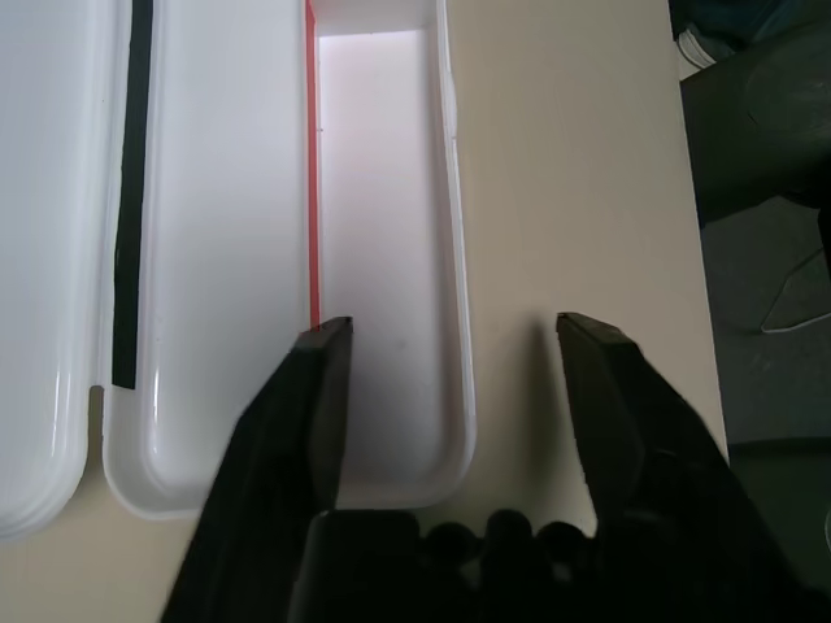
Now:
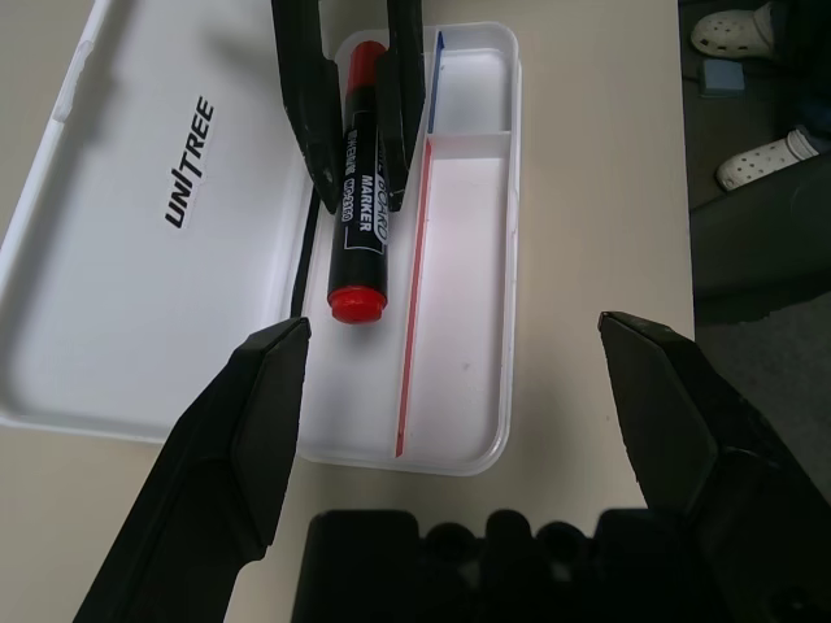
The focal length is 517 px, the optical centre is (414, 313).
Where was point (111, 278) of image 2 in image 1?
out of view
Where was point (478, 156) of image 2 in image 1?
[386, 28]
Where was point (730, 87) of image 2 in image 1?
out of view
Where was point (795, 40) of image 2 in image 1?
out of view
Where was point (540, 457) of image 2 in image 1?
[523, 464]
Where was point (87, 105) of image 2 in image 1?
out of view
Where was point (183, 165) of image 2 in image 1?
out of view
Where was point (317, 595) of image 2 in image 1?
on the gripper
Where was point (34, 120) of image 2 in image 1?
out of view
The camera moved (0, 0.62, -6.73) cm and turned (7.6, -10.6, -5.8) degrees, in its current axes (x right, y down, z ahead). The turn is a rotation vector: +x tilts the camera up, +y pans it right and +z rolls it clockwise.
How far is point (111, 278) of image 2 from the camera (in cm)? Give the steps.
Same point in image 1: out of view, so can't triangulate
Depth ~ 15.1 cm
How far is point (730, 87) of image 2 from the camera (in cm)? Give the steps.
Same point in image 1: out of view, so can't triangulate
Depth ~ 98.1 cm
